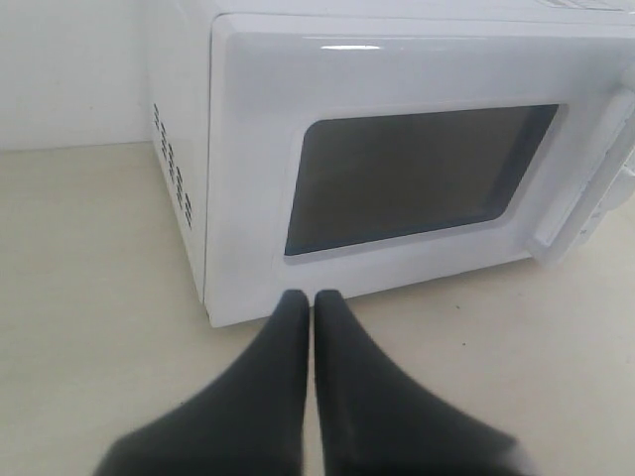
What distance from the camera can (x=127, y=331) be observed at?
15.67 inches

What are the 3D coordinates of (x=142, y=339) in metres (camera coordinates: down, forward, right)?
(0.099, 0.394, -0.139)

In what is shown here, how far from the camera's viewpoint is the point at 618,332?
0.482 meters

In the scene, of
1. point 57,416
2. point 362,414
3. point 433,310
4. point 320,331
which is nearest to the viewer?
point 362,414

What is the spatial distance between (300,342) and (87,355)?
1.136 ft

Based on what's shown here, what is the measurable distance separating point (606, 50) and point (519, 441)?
0.288m

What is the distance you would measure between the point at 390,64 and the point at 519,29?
90 mm

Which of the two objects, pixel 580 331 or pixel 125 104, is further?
pixel 125 104

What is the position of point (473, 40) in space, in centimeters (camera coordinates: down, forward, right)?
(-10.3, 28.8, 9.2)

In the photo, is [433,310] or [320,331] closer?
[320,331]

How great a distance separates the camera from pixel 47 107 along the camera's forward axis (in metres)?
0.537

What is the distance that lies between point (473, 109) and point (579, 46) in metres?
0.075

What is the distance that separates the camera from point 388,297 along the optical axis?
1.552 feet

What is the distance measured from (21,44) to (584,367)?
2.006 ft

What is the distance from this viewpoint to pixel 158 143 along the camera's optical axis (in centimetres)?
54.1

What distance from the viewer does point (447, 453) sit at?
0.051 meters

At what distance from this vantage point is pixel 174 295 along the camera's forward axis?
1.429ft

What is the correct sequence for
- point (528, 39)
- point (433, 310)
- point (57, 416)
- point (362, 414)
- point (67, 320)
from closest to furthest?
point (362, 414), point (528, 39), point (57, 416), point (67, 320), point (433, 310)

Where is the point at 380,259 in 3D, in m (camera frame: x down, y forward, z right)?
(0.037, 0.417, 0.055)

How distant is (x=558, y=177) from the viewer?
1.357ft

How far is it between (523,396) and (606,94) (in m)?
0.245

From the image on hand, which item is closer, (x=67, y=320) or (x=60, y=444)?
(x=60, y=444)

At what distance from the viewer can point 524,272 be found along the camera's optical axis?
0.533 metres
